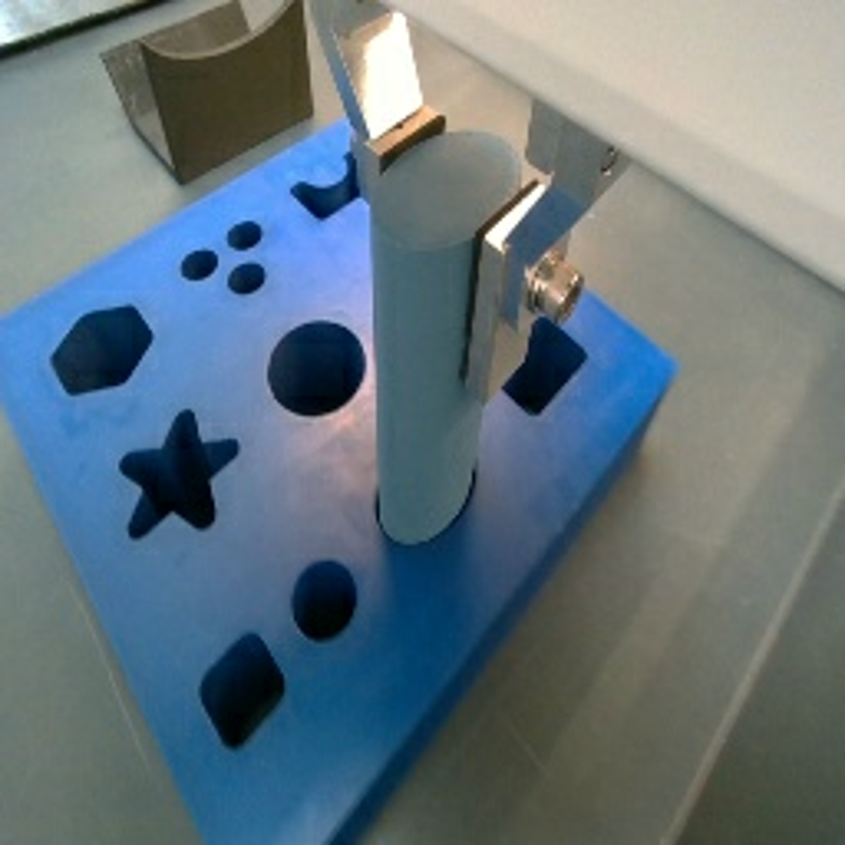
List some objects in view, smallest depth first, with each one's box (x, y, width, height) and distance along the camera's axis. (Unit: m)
blue shape sorter board: [0, 125, 673, 720]; 0.215 m
brown curved block: [102, 0, 212, 182]; 0.350 m

